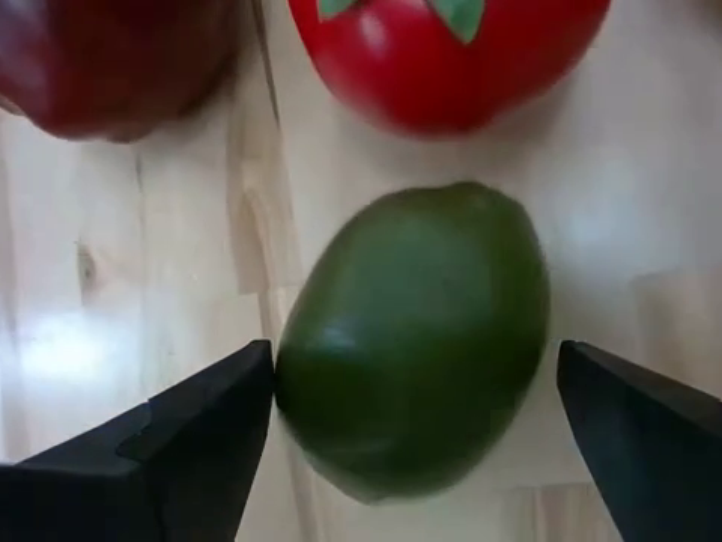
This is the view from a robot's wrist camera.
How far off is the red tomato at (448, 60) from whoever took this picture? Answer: About 8.7cm
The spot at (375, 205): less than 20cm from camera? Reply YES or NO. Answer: YES
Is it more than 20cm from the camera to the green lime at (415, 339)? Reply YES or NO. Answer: NO
